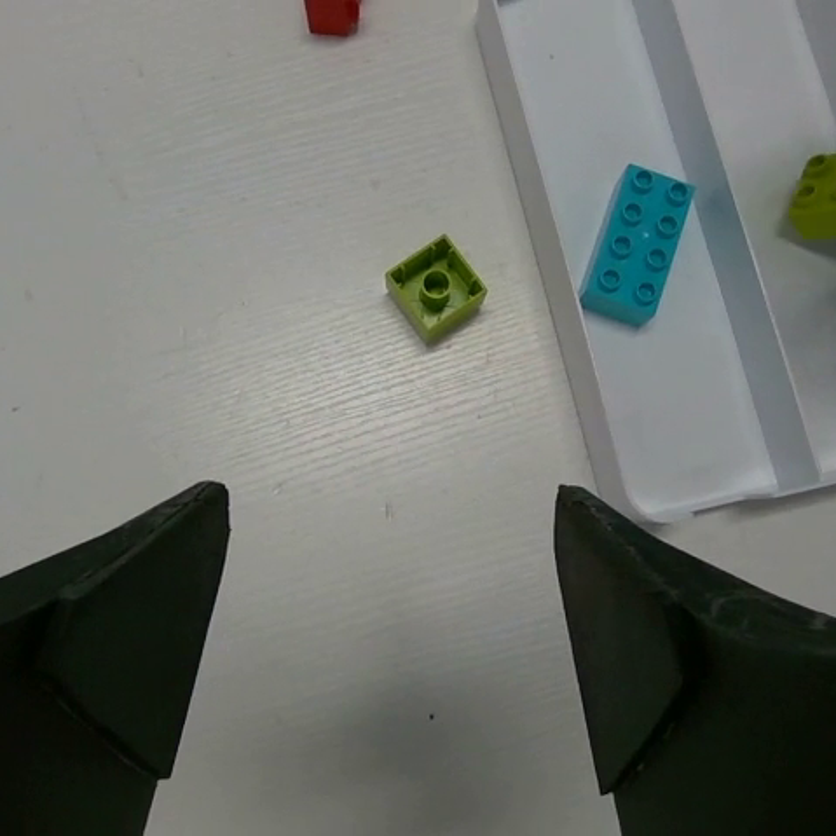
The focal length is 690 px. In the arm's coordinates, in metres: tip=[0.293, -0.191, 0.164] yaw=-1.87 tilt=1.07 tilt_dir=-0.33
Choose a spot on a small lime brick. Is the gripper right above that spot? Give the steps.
Small lime brick: pixel (433, 288)
Going straight down, the gripper lands at: (384, 527)
Error right in the picture: about 0.021 m
Error up in the picture: about 0.103 m
Picture right, in the arm's axes = (cos(yaw), sin(yaw)) = (cos(-1.87), sin(-1.87)) = (-0.295, -0.956)
Picture up, in the arm's axes = (-sin(yaw), cos(yaw)) = (0.956, -0.295)
Move = error right * picture right + error up * picture up = 0.021 * (-0.295, -0.956) + 0.103 * (0.956, -0.295) = (0.092, -0.050) m
New position = tip + move = (0.293, -0.191) + (0.092, -0.050) = (0.385, -0.241) m
Distance to move = sqrt(0.092^2 + (-0.050)^2) = 0.105 m
Lined up (within 0.02 m)? 0.105 >= 0.02, so no
